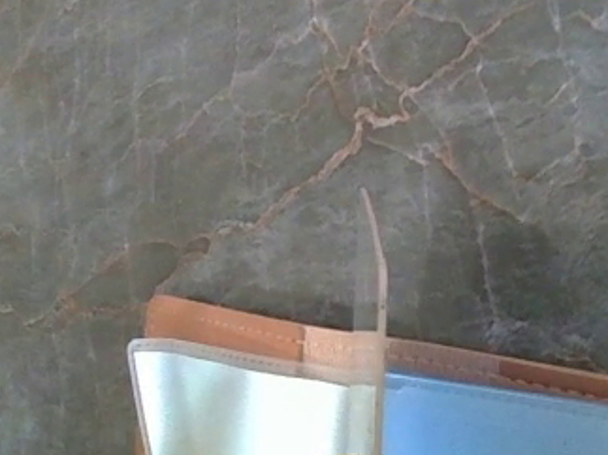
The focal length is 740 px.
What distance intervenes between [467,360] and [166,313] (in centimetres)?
9.3

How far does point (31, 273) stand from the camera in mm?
252

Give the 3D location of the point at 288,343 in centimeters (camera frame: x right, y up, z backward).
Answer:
(-0.3, -2.5, -15.9)

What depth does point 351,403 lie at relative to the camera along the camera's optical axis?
0.455 feet

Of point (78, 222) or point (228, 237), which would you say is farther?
point (78, 222)

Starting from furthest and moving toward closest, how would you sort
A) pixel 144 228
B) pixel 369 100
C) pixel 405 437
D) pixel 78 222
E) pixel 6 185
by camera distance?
pixel 6 185
pixel 78 222
pixel 144 228
pixel 369 100
pixel 405 437

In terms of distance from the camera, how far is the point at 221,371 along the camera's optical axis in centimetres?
16.2

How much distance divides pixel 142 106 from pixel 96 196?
3.2cm

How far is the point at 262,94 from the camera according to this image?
0.584 feet

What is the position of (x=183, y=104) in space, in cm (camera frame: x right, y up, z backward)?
(-3.2, 3.3, -20.1)

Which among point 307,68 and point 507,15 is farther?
point 307,68

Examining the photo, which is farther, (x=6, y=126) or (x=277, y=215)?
(x=6, y=126)

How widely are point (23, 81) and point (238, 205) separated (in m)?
0.13

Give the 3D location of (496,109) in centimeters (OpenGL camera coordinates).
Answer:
(3.5, 2.1, -13.1)

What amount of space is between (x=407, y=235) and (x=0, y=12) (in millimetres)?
221

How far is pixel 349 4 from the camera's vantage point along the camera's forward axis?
0.16m

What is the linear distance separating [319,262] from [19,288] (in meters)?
0.14

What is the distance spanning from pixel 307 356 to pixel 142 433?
53 mm

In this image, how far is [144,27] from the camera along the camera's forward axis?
0.719 ft

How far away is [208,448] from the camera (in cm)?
16.5

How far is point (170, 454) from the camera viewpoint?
6.75 inches

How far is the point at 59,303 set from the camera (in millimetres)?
236

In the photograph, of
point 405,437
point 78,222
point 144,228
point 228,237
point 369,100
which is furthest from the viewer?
point 78,222
